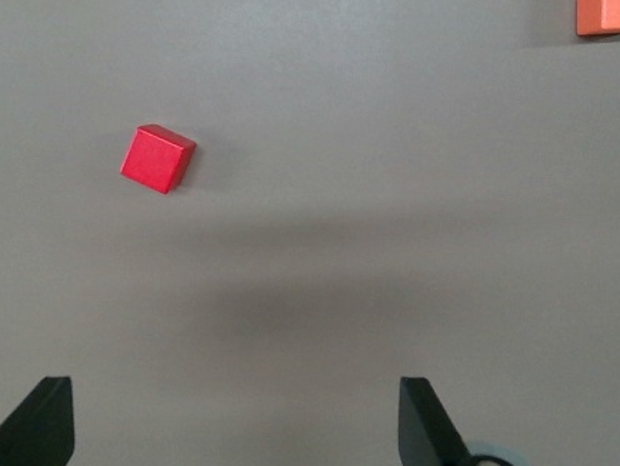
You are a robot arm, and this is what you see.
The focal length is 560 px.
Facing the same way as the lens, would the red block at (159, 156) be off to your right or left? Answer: left
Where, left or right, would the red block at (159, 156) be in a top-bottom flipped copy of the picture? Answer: left
